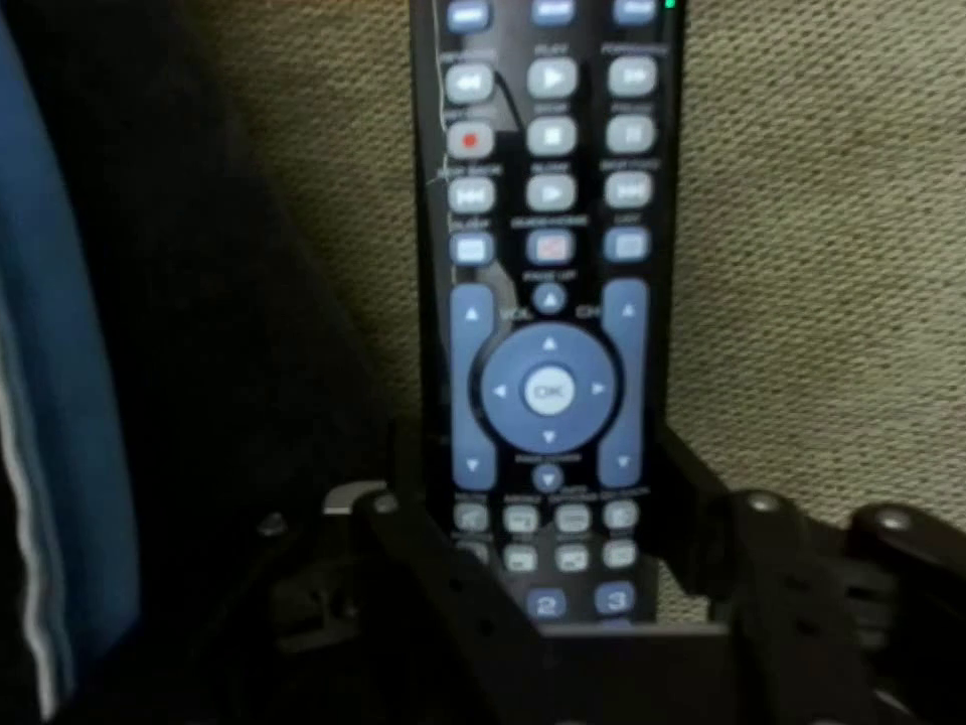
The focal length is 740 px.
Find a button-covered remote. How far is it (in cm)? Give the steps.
Location: (547, 74)
Endpoints: (423, 313), (668, 313)
Apparent span = 668 − 423 = 245 px
True span ≈ 4.6 cm
Distance from the camera = focal length × true span / apparent span = 740 × 4.6 / 245 = 13.9 cm
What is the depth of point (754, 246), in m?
0.21
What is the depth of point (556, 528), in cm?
14.5
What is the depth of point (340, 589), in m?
0.12
